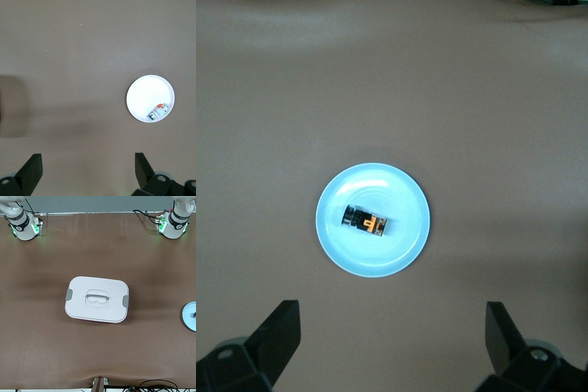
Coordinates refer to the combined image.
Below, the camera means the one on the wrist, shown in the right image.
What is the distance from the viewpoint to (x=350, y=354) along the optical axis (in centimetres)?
53.6

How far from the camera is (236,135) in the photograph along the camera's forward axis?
1.821 ft

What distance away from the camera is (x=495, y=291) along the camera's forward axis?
514 millimetres

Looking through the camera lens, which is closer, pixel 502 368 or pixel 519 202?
pixel 502 368

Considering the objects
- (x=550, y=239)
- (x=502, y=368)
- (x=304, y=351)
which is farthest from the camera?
(x=304, y=351)

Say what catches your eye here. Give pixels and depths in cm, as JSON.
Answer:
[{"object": "orange switch", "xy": [366, 220], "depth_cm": 49.4}, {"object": "blue plate", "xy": [369, 255], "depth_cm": 52.9}]

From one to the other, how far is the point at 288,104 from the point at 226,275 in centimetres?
31.1

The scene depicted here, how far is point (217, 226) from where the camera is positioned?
55.8 centimetres

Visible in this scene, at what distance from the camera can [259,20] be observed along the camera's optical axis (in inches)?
21.74

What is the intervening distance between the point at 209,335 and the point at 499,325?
593mm

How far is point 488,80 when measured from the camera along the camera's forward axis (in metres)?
0.516

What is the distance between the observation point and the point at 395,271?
514mm

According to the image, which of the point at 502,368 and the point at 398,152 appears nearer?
the point at 502,368

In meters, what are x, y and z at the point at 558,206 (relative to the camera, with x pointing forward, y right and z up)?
(0.505, 0.275, -0.017)

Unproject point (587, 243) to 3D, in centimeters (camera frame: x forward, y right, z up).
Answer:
(50.0, 32.4, -7.8)

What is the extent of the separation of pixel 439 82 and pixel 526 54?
0.498 ft

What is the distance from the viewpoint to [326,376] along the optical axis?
54.0 centimetres

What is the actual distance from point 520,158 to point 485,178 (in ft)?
0.218
